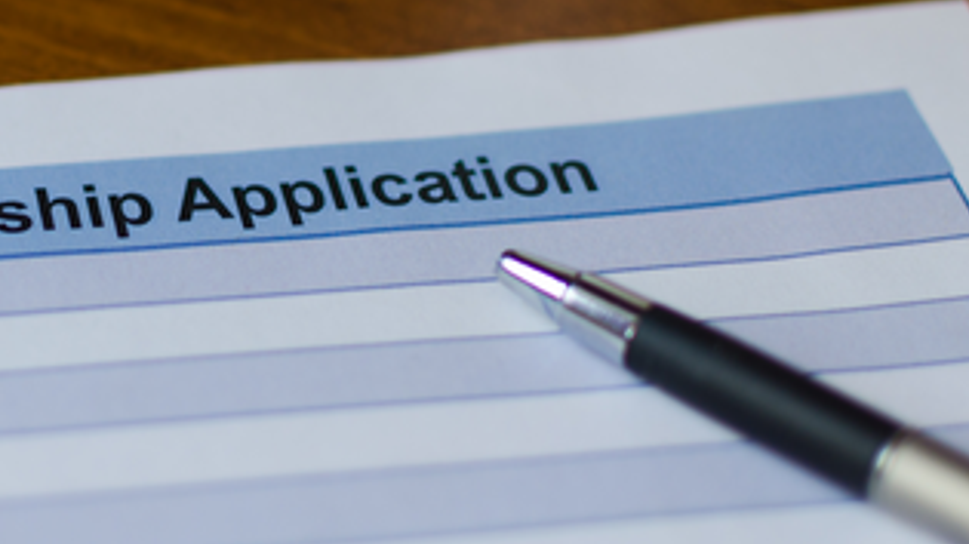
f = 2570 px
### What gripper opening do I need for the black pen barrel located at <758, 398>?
about 0.4 in

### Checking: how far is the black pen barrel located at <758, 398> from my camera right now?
about 11.5 in

